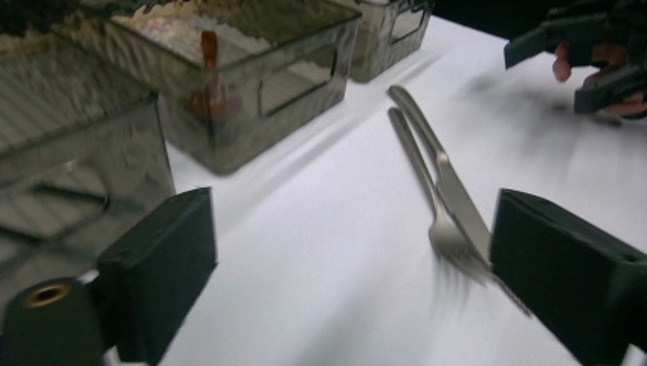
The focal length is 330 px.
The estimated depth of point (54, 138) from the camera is 12.0 centimeters.
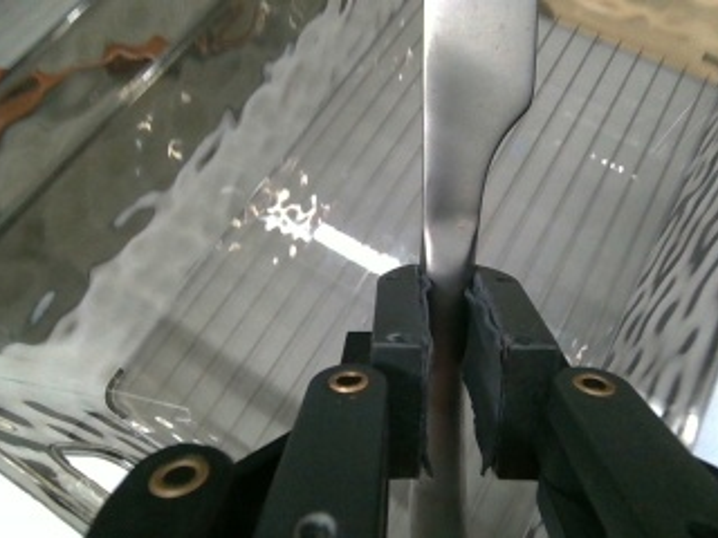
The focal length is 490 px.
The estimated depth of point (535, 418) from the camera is 7.2 centimeters.
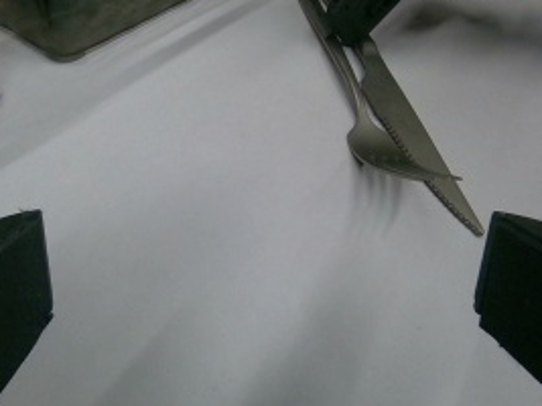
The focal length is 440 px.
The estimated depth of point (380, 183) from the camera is 19.5 centimeters.
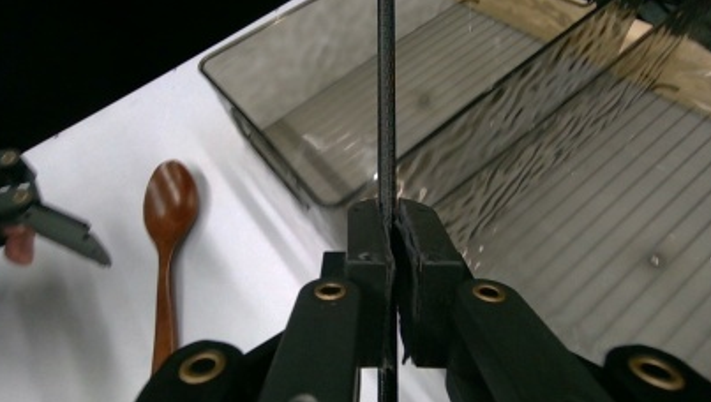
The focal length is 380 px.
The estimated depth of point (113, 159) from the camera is 32.9 centimeters.
